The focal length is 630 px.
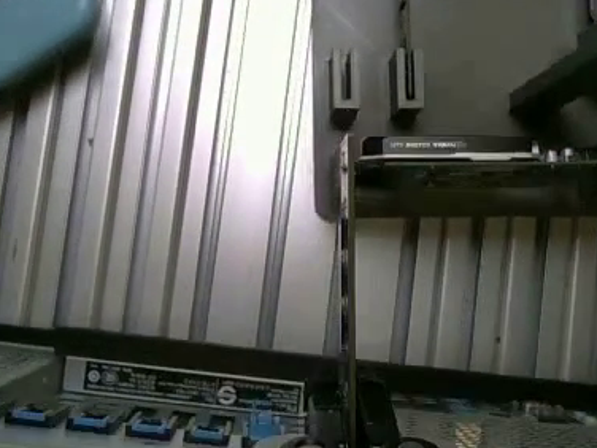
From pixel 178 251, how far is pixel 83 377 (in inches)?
3.38

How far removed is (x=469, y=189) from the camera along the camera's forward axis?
35.8 centimetres

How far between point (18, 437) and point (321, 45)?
0.867ft

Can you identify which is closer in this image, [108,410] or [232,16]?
[108,410]

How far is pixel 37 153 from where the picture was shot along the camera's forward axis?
36.0cm

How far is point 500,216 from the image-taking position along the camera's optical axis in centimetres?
37.7

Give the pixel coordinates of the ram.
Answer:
[345,293]

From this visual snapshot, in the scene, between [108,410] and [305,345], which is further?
[305,345]

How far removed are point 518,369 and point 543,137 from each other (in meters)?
0.138

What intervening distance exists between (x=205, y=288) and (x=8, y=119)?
15.1 centimetres

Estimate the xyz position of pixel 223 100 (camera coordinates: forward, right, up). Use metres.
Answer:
(0.370, -0.045, 0.073)

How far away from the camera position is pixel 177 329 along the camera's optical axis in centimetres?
35.8

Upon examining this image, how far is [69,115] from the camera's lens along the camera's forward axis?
36.3 cm

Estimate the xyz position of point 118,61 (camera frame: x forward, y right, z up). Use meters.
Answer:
(0.367, -0.106, 0.096)

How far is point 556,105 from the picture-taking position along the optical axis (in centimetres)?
34.5

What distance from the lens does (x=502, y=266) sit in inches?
14.74

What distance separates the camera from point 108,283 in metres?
0.357
